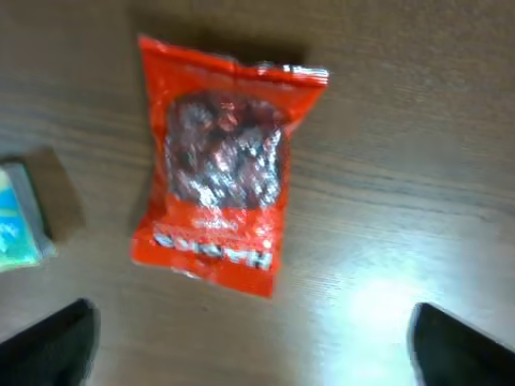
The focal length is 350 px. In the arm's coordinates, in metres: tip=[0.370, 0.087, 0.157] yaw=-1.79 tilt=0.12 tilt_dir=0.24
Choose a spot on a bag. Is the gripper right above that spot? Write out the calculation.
Bag: pixel (230, 108)
Where the gripper would land: (264, 181)
Gap right in the image ≈ -0.021 m
Gap up in the image ≈ 0.044 m
Image right, in the arm's axes = (cos(yaw), sin(yaw)) = (cos(-1.79), sin(-1.79)) = (-0.217, -0.976)
Image up, in the arm's axes = (-sin(yaw), cos(yaw)) = (0.976, -0.217)
Move = gap right * image right + gap up * image up = -0.021 * (-0.217, -0.976) + 0.044 * (0.976, -0.217) = (0.048, 0.011) m
Goal = tip + move = (0.370, 0.087) + (0.048, 0.011) = (0.418, 0.098) m
Distance to move = sqrt(0.048^2 + 0.011^2) = 0.049 m
Lined up (within 0.02 m)? 0.049 >= 0.02, so no
